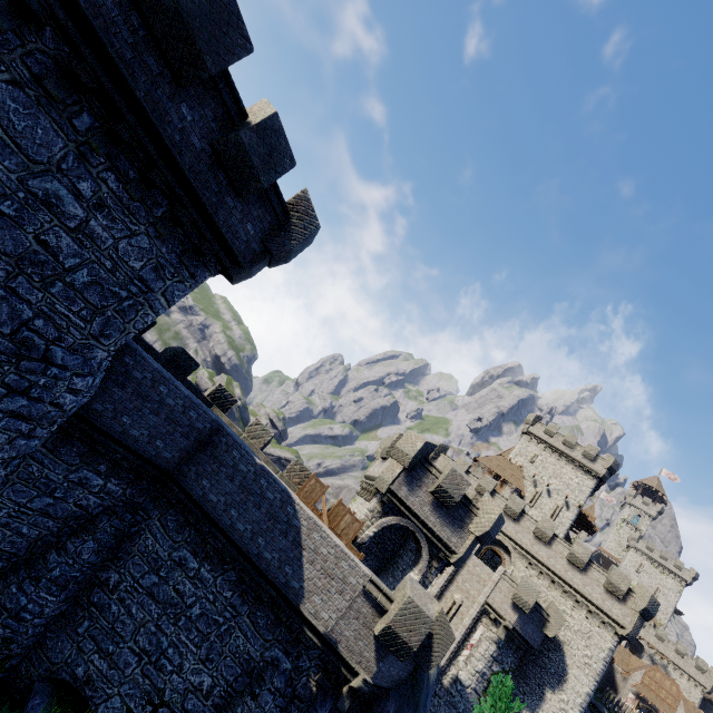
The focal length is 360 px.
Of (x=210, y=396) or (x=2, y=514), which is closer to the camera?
(x=2, y=514)

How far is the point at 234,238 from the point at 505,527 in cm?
3519

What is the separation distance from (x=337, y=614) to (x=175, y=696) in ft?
19.7

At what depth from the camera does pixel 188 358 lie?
1714 cm

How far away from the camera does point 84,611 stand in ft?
41.4

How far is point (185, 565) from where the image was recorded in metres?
13.4

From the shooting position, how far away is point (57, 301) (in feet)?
26.9

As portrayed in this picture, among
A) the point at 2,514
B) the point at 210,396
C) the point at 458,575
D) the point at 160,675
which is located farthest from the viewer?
the point at 458,575

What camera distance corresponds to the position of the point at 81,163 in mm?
7398

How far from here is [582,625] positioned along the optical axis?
28.7m

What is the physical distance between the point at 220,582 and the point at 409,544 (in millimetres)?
12014

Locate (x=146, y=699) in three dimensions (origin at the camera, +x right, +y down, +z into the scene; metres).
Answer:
(-7.18, 11.72, 12.20)

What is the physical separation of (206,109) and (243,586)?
15.3 meters

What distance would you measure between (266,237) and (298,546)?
11.3 m

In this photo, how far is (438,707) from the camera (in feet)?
82.3

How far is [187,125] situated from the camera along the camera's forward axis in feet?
26.2

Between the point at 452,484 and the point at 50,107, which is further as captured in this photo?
the point at 452,484

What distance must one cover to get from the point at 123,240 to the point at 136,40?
12.9 ft

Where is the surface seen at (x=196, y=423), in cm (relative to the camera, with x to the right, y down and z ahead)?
(-617, 260, 1376)

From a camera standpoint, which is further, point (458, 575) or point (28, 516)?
point (458, 575)

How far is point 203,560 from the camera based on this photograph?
13.5 metres

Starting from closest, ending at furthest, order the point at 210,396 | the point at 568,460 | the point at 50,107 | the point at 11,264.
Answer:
the point at 50,107 < the point at 11,264 < the point at 210,396 < the point at 568,460

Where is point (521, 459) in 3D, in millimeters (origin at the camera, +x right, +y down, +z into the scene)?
(22551, 14047, 48594)
